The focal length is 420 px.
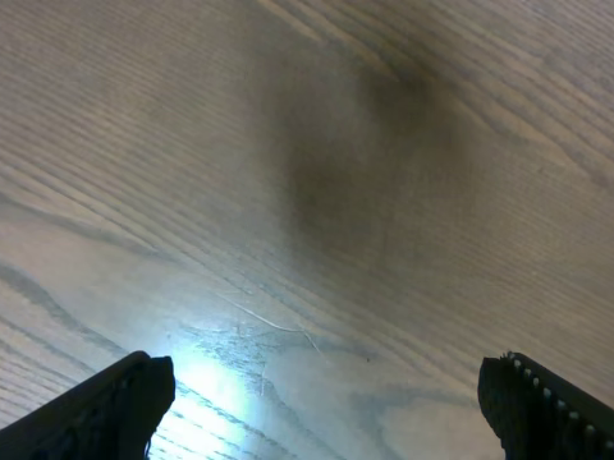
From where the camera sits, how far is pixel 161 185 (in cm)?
28.2

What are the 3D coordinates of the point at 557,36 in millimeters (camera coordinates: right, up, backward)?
(192, 149, -307)

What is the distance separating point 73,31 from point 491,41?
0.296 meters

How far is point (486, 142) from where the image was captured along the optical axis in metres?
0.297

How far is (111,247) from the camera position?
27.7 cm

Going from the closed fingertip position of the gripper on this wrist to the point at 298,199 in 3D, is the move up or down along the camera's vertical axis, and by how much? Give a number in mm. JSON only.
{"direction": "up", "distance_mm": 55}

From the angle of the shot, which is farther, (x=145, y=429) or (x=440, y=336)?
(x=440, y=336)

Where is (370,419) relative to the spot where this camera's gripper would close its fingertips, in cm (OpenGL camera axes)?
(3.8, -9.4, -18.1)

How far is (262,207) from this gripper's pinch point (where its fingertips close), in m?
0.199

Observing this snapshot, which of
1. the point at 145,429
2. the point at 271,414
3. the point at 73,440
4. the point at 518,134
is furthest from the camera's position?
the point at 518,134

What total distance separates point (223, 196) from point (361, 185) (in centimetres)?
9.5

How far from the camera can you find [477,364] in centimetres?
28.4

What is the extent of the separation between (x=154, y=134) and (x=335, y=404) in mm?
218

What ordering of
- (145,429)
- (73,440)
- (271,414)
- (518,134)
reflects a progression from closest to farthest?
1. (73,440)
2. (145,429)
3. (271,414)
4. (518,134)

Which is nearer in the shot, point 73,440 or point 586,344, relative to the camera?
point 73,440

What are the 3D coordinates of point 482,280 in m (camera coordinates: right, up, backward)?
(0.125, -0.036, -0.289)

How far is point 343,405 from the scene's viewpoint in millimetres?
276

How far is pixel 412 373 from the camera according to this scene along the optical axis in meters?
0.281

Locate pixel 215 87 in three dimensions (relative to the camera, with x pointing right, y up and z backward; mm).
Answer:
(-63, 98, -289)

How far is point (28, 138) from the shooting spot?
279mm

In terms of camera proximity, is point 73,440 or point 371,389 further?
point 371,389

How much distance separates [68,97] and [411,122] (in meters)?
0.234

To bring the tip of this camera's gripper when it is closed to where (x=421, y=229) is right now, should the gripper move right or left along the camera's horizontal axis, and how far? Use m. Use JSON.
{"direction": "right", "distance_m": 0.077}

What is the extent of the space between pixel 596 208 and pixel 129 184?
1.098 ft

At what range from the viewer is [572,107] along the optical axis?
30.3cm

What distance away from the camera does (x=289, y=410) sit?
274 mm

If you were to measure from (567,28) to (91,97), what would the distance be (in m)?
0.352
